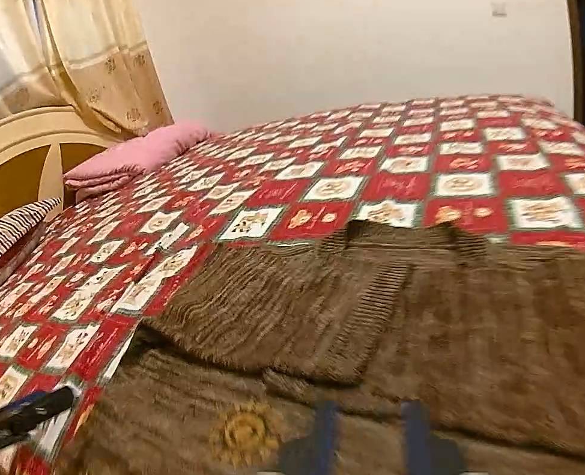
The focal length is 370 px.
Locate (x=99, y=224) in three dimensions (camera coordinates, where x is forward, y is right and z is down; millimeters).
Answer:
(852, -488, -55)

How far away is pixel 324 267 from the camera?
324 mm

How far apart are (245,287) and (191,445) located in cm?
15.5

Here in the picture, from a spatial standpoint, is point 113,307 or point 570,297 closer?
point 570,297

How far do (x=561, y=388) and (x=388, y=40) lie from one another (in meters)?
2.002

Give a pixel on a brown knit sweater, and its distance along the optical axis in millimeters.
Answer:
[423,321], 229 millimeters

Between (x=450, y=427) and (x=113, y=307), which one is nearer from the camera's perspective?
(x=450, y=427)

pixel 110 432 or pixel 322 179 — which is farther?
pixel 322 179

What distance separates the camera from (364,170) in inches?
21.71

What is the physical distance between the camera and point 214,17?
6.048ft

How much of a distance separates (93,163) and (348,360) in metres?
1.478

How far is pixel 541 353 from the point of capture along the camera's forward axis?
0.173 meters

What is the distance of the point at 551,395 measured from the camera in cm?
14.8

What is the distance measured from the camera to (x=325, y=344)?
0.238 m

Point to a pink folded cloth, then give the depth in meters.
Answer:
[141, 153], 1.287 meters

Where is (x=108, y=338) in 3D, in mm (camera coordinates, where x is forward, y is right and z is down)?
(360, -204, 96)

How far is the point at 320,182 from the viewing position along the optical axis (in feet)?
1.790

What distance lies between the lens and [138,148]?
1.331m
